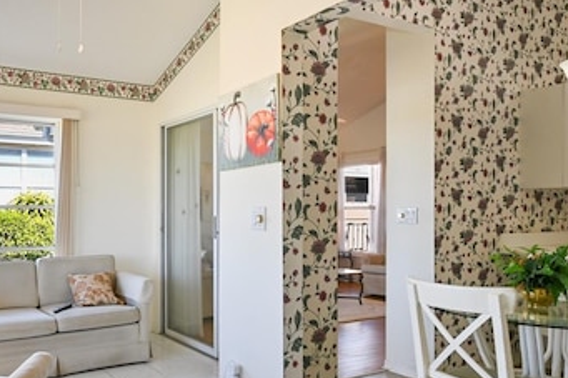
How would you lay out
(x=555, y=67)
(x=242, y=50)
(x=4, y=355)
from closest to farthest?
(x=242, y=50)
(x=4, y=355)
(x=555, y=67)

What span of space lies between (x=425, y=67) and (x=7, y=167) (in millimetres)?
3677

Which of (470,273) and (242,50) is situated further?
(470,273)

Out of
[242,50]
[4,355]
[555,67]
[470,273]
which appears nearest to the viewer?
[242,50]

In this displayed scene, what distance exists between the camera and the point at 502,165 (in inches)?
165

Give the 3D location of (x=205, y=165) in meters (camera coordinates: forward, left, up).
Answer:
(4.48, 0.72, 0.20)

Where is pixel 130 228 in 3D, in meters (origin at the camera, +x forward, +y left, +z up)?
(4.91, 1.58, -0.41)

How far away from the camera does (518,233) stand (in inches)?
168

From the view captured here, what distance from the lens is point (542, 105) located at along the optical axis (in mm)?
4263

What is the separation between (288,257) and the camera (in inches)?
95.7

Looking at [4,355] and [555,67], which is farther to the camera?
[555,67]

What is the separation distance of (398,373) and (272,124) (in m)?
2.37

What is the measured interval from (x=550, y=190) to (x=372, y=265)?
361 cm

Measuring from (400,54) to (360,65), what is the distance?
247 centimetres

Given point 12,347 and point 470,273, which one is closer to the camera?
point 12,347

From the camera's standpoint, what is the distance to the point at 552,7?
4.78 m

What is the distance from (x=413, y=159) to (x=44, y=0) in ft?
9.66

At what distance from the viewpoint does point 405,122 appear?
390cm

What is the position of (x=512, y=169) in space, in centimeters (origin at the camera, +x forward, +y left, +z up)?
(427, -171, 13)

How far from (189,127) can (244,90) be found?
83.1 inches

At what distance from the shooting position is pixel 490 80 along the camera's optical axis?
419cm

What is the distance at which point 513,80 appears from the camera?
4.37 meters

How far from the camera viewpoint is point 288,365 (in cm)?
241
